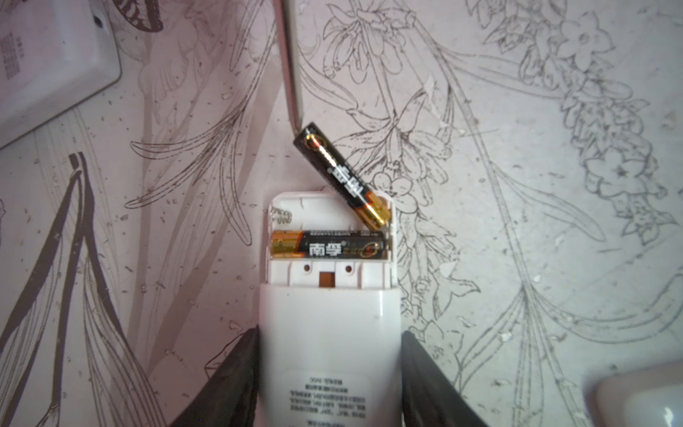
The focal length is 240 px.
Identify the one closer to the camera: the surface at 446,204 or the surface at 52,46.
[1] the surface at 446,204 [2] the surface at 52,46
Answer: [1]
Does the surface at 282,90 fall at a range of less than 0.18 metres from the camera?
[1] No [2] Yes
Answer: [2]
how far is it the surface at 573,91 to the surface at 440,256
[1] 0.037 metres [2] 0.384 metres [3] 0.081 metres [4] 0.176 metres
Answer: [3]
